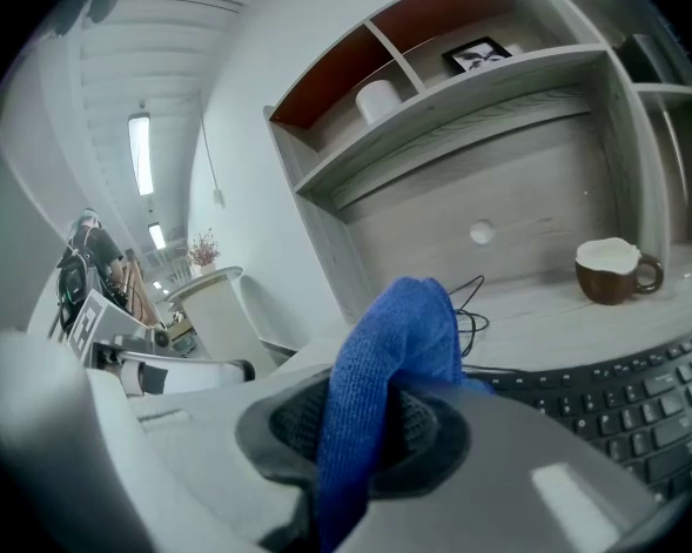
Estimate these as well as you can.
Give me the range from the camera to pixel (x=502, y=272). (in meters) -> The camera is 0.291 meters from pixel (x=502, y=272).
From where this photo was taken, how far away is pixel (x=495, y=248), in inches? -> Roughly 11.3 inches.
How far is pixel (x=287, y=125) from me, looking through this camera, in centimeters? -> Estimated at 37.5 centimeters.
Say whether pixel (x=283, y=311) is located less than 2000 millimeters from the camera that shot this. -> Yes.
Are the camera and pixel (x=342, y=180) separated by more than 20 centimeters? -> Yes.
